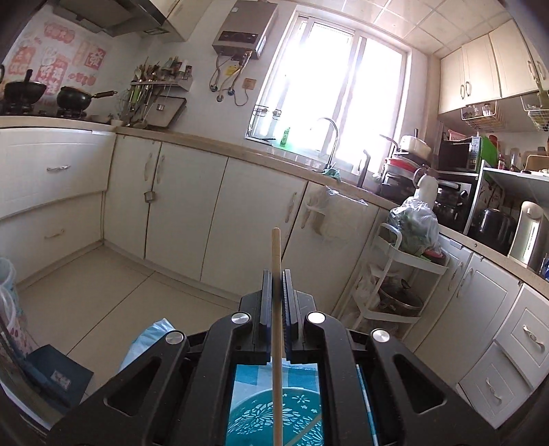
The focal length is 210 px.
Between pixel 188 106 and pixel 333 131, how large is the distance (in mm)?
1080

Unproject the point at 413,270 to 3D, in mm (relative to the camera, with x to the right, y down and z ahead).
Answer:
(754, 257, 929)

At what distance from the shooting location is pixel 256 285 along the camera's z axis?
103.8 cm

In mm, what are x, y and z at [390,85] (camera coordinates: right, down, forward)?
(985, -1156, 1288)

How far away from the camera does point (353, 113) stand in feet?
4.506

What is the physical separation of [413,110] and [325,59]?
82.2cm

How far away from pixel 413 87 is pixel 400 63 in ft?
1.014

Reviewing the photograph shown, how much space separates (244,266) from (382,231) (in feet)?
2.182

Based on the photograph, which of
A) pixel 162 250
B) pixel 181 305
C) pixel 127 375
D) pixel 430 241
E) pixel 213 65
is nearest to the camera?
pixel 127 375

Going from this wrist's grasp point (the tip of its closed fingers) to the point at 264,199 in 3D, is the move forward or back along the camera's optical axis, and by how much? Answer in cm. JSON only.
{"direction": "forward", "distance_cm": 80.0}

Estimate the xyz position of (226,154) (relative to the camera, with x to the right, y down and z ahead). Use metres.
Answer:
(-0.205, -0.304, 0.895)

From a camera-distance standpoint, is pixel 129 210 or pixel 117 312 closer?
pixel 117 312

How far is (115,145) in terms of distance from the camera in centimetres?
88.6

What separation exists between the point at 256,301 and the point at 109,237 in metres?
1.384

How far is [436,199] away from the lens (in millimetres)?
1107

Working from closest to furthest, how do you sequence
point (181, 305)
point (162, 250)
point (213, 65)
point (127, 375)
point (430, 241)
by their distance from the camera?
point (127, 375) → point (430, 241) → point (181, 305) → point (162, 250) → point (213, 65)

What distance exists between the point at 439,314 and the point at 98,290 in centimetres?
162.3

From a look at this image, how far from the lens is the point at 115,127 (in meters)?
0.845

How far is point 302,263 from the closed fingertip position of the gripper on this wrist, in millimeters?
882

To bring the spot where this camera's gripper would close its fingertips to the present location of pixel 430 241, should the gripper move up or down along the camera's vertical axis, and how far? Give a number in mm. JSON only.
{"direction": "down", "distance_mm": 37}

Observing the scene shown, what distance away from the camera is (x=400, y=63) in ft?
4.006

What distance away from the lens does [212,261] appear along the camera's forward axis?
1024 millimetres

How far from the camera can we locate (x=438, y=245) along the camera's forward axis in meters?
0.723

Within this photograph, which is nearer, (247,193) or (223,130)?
(247,193)

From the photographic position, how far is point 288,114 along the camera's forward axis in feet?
4.582

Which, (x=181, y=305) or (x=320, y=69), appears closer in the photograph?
(x=181, y=305)

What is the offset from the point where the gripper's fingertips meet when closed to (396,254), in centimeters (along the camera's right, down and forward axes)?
(46.8, 8.3, 56.3)
